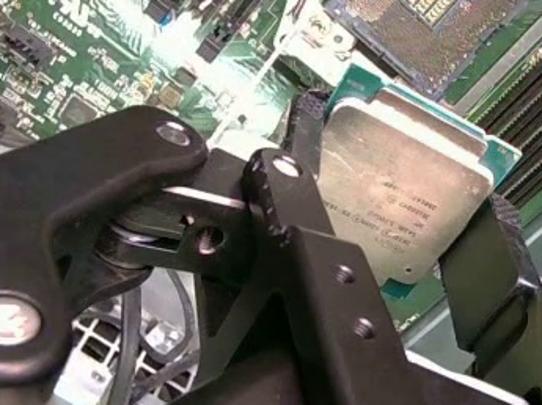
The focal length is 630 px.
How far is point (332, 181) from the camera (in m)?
0.14
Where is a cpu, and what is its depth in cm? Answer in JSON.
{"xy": [406, 189], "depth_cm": 14.5}
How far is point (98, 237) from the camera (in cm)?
10.0
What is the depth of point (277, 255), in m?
0.10
